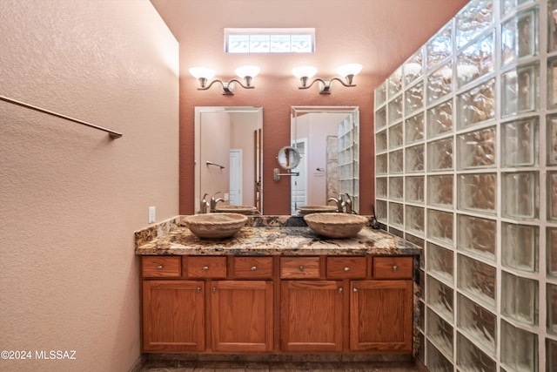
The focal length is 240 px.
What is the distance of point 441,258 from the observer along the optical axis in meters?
1.43

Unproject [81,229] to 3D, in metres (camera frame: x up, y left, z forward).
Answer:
(-0.21, 0.94, 1.16)

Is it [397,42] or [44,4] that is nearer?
[44,4]

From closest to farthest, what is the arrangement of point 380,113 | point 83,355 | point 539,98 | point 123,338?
point 539,98 → point 83,355 → point 123,338 → point 380,113

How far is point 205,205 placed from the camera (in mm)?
2283

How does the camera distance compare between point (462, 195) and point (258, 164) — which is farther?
point (258, 164)

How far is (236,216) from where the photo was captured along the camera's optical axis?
2129 mm

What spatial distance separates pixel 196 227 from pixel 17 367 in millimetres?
984

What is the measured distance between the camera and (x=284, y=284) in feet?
5.41

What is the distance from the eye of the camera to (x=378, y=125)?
2252 millimetres

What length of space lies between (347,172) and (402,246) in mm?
865

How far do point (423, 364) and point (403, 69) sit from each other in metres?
2.04

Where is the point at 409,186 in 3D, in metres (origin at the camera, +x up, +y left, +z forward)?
(0.00, -0.94, 1.74)

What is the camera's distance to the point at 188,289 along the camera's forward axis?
5.40ft

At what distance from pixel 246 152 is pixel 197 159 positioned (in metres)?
0.48

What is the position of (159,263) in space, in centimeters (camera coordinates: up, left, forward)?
(-52, 80, 165)

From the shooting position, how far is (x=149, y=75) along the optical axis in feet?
5.74

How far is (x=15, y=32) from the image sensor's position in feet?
2.86

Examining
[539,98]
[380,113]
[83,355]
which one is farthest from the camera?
[380,113]

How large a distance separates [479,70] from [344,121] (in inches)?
48.3

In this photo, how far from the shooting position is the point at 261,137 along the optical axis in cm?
234

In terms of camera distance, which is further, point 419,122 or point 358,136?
point 358,136

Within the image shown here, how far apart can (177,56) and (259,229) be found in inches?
70.0
